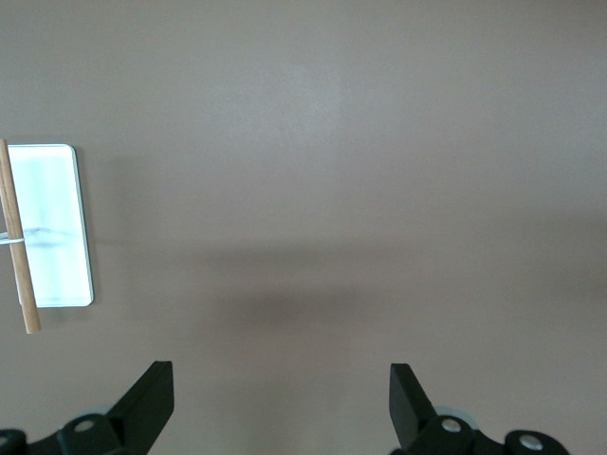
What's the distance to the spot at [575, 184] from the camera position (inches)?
21.3 inches
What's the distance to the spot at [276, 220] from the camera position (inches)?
21.4 inches
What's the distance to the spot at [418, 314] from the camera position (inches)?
22.6 inches
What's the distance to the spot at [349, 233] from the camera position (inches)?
21.6 inches
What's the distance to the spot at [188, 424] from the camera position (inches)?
23.7 inches
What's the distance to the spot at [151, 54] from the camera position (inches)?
19.6 inches
